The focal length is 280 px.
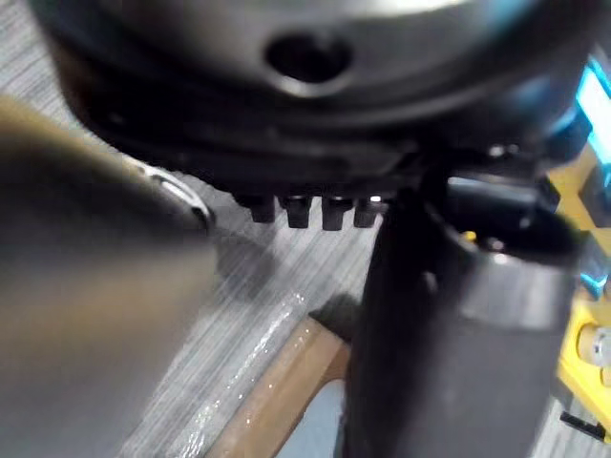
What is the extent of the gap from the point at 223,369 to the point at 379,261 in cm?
56.9

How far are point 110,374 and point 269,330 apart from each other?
0.495 m

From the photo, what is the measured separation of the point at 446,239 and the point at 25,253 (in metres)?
0.088

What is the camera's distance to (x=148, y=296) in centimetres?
10.1

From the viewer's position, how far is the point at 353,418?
74mm

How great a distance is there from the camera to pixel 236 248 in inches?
23.13

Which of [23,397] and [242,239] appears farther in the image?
[242,239]

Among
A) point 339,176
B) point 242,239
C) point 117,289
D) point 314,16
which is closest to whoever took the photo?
point 314,16

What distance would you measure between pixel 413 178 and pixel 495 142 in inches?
0.62

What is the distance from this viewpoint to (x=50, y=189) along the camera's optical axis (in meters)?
0.074

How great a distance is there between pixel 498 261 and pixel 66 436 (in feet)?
0.367

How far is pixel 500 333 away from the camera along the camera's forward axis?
46 mm

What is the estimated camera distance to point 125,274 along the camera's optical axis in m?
0.090

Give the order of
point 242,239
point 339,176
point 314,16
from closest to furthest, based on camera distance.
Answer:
point 314,16
point 339,176
point 242,239

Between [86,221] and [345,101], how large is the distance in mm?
79

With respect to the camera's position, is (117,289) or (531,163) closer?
(531,163)

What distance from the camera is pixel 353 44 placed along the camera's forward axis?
0.136 feet

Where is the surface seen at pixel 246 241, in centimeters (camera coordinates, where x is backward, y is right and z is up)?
(-59.5, -15.1, 0.7)

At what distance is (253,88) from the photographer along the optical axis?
4.6 centimetres

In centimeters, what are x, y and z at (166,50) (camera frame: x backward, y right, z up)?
(-4.2, -2.3, 2.9)

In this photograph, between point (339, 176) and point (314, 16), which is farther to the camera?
point (339, 176)

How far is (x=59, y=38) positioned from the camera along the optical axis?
0.043 metres

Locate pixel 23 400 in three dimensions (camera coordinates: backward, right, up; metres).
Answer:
(-0.061, -0.065, -0.034)
